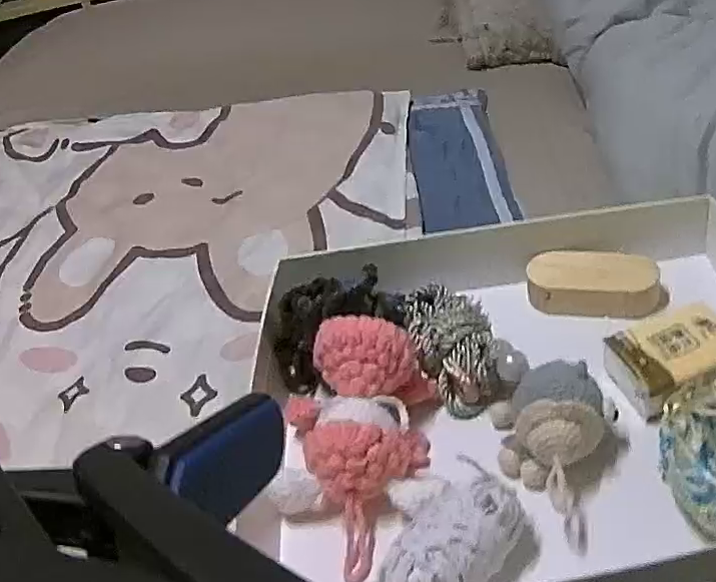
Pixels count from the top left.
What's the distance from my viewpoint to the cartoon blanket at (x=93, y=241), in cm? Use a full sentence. Looking through the camera, the cartoon blanket at (x=93, y=241) is about 65.9 centimeters away.
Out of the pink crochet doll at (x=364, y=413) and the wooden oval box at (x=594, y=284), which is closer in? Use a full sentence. The nearer to the camera, of the pink crochet doll at (x=364, y=413) and the wooden oval box at (x=594, y=284), is the pink crochet doll.
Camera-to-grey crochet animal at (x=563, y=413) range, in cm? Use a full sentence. In camera coordinates, the grey crochet animal at (x=563, y=413) has a depth of 36.6 centimeters.
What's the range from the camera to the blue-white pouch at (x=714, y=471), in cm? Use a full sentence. From the viewpoint of this photo, the blue-white pouch at (x=714, y=471) is 32.5 centimeters away.
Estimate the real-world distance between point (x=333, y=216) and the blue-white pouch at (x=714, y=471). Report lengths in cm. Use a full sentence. The real-world distance between point (x=333, y=216) and the blue-white pouch at (x=714, y=471) is approximately 38.9 centimeters.
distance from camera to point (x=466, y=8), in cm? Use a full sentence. Seen from the camera, point (x=466, y=8) lies at a depth of 89.5 centimeters.
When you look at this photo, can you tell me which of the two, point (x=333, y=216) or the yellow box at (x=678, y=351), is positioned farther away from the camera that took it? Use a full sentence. Comparing the yellow box at (x=678, y=351) and point (x=333, y=216), the more distant object is point (x=333, y=216).
